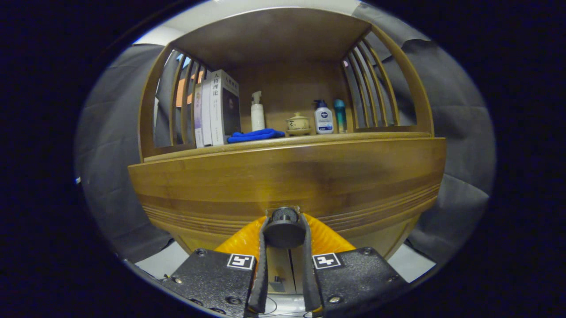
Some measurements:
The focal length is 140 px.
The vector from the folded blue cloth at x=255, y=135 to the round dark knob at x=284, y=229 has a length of 307 mm.
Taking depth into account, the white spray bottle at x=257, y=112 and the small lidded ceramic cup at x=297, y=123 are 145 mm apart.
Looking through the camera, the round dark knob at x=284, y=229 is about 104 mm away.
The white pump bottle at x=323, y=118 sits 442 mm from the camera.
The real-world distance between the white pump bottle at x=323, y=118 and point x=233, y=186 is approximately 392 mm.
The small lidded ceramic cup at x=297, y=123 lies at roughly 413 mm from the camera.
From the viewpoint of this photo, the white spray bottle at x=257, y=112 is 444 mm away.
